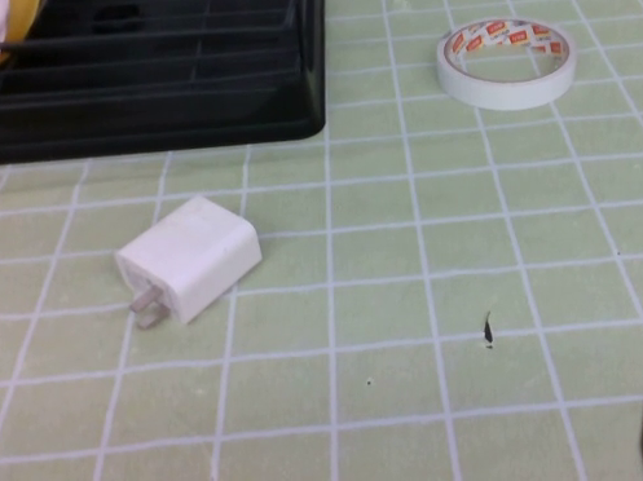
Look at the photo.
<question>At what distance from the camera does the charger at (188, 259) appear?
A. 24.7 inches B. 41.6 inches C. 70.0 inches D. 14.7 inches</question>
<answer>D</answer>
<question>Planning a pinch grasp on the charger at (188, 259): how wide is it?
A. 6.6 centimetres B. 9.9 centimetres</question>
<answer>A</answer>
